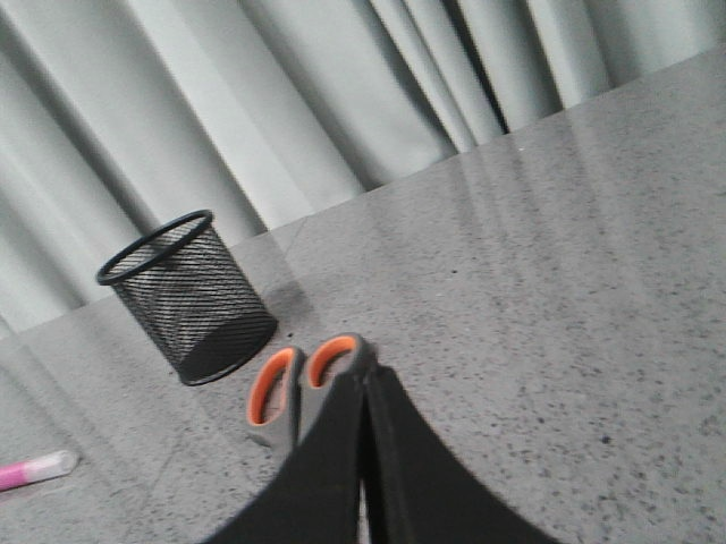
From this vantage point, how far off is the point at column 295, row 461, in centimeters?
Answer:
7.8cm
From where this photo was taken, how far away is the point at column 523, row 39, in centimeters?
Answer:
56.7cm
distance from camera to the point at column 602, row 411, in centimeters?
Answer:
21.5cm
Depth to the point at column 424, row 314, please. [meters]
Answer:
0.336m
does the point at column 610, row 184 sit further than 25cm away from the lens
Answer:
Yes
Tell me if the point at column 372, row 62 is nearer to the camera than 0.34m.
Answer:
No
